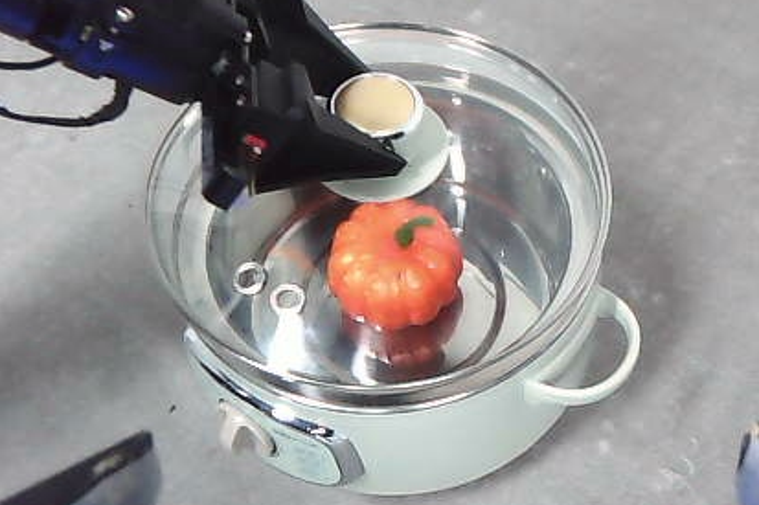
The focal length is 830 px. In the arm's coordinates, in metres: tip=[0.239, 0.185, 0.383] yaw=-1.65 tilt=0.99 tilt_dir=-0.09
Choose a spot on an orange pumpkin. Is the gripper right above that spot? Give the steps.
Orange pumpkin: at (394, 270)
Spot straight below the gripper: below the picture
Offset right in the picture ≈ -0.029 m
Offset up in the picture ≈ 0.227 m
Picture right, in the arm's axes = (cos(yaw), sin(yaw)) = (cos(-1.65), sin(-1.65)) = (-0.079, -0.997)
Picture up, in the arm's axes = (-sin(yaw), cos(yaw)) = (0.997, -0.079)
Move = offset right * picture right + offset up * picture up = -0.029 * (-0.079, -0.997) + 0.227 * (0.997, -0.079) = (0.229, 0.011) m
Goal = tip + move = (0.239, 0.185) + (0.229, 0.011) = (0.468, 0.196) m
Distance to move = sqrt(0.229^2 + 0.011^2) = 0.229 m
Lined up (within 0.02 m)? 0.229 >= 0.02, so no
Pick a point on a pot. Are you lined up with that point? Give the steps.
Pot: at (401, 452)
Spot straight below the gripper: below the picture
Offset right in the picture ≈ -0.022 m
Offset up in the picture ≈ 0.125 m
Picture right, in the arm's axes = (cos(yaw), sin(yaw)) = (cos(-1.65), sin(-1.65)) = (-0.079, -0.997)
Picture up, in the arm's axes = (-sin(yaw), cos(yaw)) = (0.997, -0.079)
Move = offset right * picture right + offset up * picture up = -0.022 * (-0.079, -0.997) + 0.125 * (0.997, -0.079) = (0.126, 0.012) m
Goal = tip + move = (0.239, 0.185) + (0.126, 0.012) = (0.365, 0.197) m
Distance to move = sqrt(0.126^2 + 0.012^2) = 0.127 m
Lined up (within 0.02 m)? 0.127 >= 0.02, so no
